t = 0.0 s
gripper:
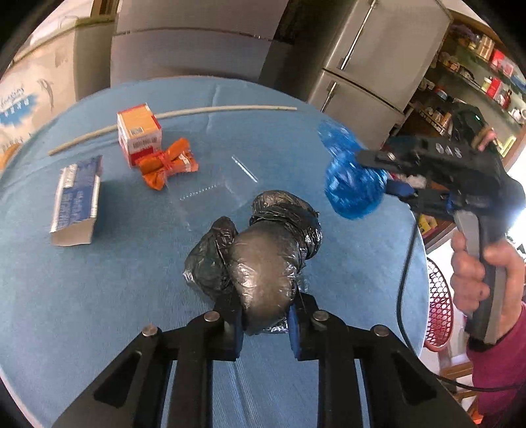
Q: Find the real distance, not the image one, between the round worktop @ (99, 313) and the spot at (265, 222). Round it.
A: 0.15 m
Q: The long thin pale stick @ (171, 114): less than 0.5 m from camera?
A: yes
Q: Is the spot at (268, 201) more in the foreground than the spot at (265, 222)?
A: no
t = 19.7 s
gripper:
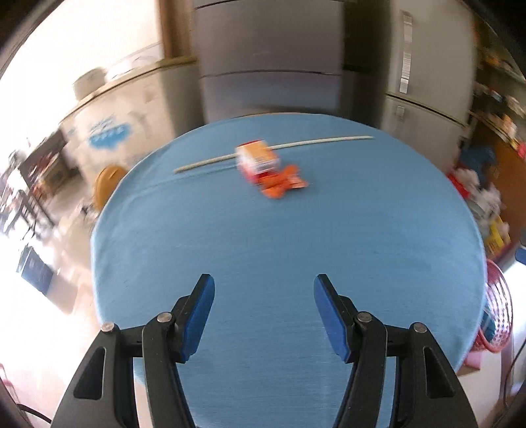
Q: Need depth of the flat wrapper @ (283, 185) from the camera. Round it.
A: 0.32 m
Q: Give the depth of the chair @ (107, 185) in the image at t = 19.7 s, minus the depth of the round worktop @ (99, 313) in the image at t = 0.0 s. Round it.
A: 0.71 m
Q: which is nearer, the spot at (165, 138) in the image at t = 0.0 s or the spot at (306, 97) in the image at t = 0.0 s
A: the spot at (165, 138) in the image at t = 0.0 s
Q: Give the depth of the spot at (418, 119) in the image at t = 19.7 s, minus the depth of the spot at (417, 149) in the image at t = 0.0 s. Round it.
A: 0.48 m
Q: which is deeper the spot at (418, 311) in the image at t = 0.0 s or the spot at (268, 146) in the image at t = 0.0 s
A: the spot at (268, 146) in the image at t = 0.0 s
